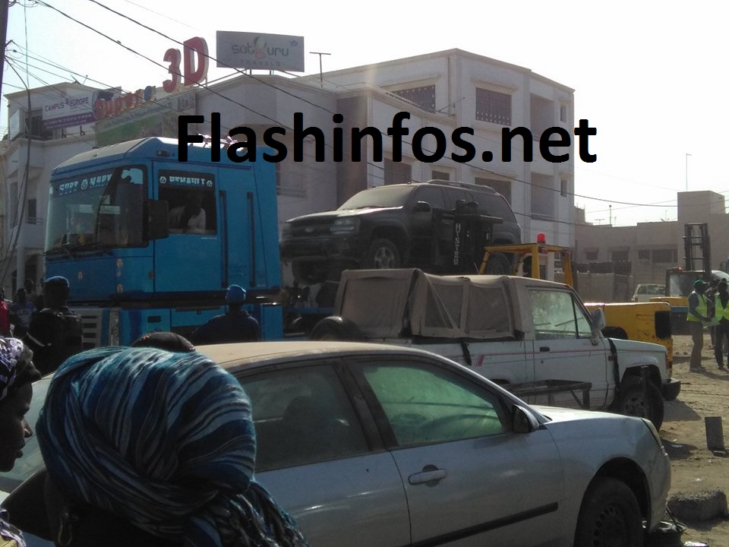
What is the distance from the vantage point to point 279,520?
198 centimetres

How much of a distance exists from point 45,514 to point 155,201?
260 inches

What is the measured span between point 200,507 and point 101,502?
9.5 inches

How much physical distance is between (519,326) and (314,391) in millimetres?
4732

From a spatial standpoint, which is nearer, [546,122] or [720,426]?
[720,426]

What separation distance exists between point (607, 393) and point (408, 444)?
219 inches

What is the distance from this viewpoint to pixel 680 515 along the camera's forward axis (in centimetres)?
624

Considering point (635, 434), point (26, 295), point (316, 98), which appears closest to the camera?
point (635, 434)

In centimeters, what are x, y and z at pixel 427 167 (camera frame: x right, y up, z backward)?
(253, 423, -3241)

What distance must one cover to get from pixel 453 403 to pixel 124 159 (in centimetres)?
629

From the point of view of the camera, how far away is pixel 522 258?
12422 mm

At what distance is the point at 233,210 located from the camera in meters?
9.83

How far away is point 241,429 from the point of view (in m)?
1.78

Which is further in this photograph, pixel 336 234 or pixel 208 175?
pixel 336 234

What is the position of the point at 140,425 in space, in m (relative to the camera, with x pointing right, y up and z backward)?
(-0.47, -0.32, -1.72)

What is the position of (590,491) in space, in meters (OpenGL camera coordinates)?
(1.29, -1.24, -4.63)

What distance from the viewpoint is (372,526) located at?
3.45m

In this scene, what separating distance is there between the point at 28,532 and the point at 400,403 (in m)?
1.76

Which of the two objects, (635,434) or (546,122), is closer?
(635,434)

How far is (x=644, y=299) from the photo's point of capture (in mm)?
33625

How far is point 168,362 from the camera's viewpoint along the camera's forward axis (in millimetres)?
1811

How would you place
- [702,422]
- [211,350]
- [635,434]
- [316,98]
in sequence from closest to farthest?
[211,350] → [635,434] → [702,422] → [316,98]

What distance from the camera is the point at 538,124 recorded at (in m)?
40.7
